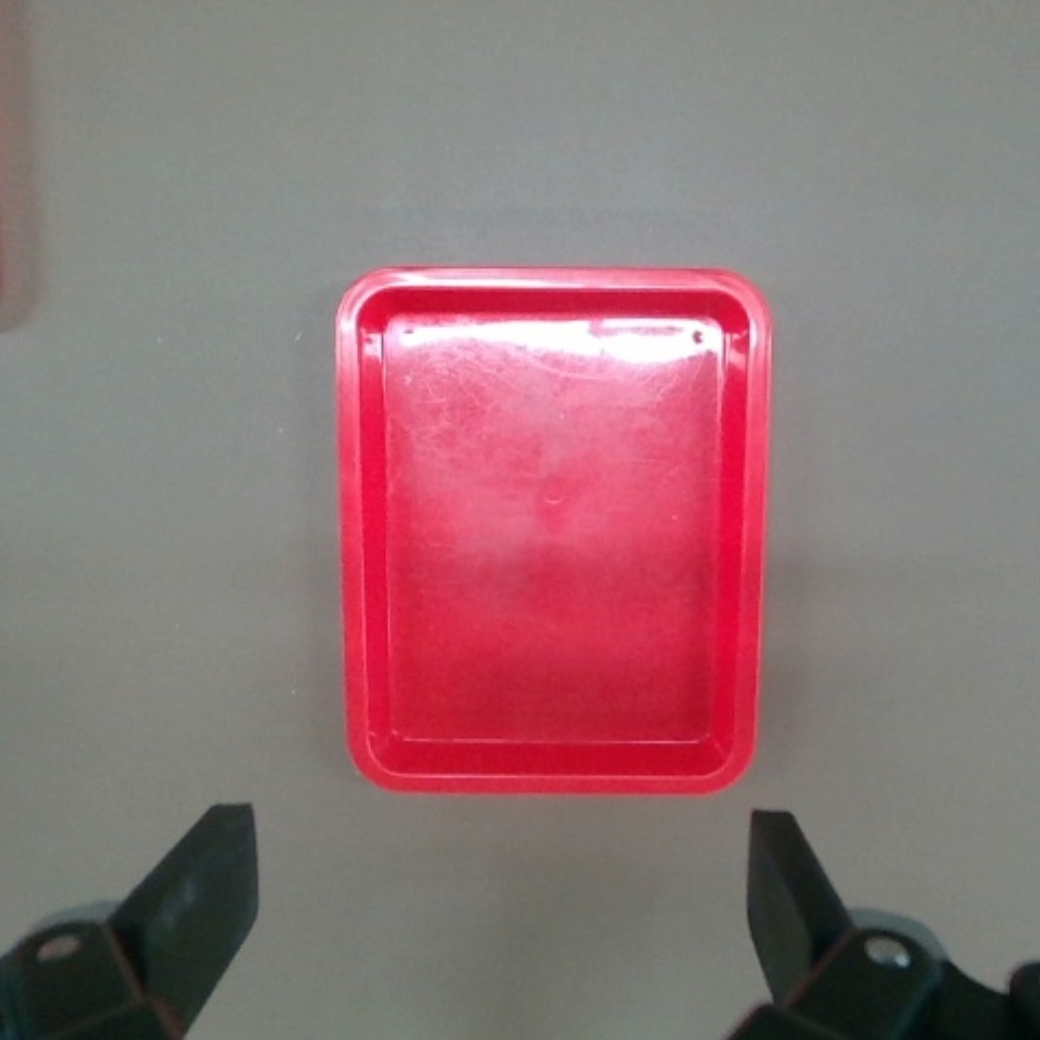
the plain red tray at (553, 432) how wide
261 mm.
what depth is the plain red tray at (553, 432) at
543 mm.
